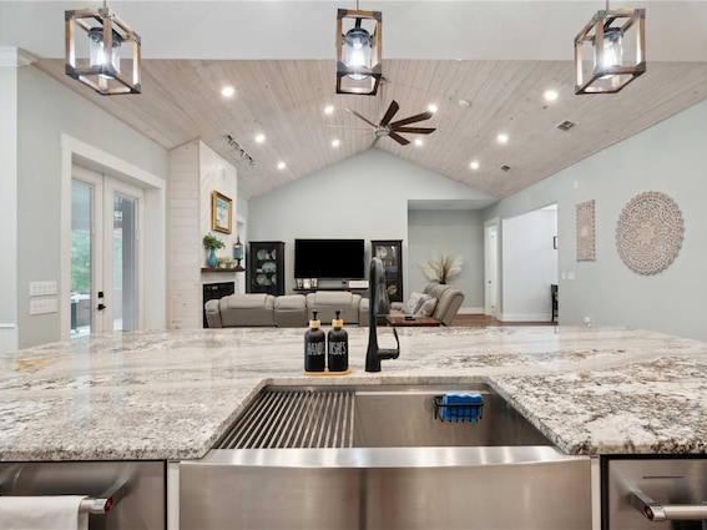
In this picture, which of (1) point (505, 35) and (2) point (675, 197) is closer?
(1) point (505, 35)

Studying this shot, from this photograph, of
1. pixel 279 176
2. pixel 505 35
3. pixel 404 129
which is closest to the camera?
pixel 505 35

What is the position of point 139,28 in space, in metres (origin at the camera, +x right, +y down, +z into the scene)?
(-1.23, -1.36, 2.26)

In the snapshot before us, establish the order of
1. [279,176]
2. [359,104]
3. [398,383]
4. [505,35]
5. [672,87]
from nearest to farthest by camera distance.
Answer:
[398,383], [505,35], [672,87], [359,104], [279,176]

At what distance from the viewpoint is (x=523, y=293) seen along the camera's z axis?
815cm

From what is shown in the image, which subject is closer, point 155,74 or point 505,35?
point 505,35

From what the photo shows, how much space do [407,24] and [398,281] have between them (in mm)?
5927

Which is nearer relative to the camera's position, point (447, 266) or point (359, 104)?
point (359, 104)

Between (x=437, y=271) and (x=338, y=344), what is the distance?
799cm

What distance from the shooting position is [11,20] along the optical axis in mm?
2282

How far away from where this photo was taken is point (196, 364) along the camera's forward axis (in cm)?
128

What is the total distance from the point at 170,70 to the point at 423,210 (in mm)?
6688

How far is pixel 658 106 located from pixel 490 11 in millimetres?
2684

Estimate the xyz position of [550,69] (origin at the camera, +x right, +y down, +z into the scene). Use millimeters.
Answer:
(1915, -1898, 3741)

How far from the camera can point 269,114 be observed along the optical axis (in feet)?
16.4

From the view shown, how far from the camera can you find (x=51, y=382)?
1.10 metres

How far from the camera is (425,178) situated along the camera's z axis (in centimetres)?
825

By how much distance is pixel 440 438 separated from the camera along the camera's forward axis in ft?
3.73

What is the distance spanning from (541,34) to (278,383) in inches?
95.0

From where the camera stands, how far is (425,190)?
8.25 metres

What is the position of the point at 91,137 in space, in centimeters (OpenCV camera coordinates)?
(-226, -110, 341)

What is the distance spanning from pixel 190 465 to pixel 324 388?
48 cm

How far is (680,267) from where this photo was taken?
3.65 meters
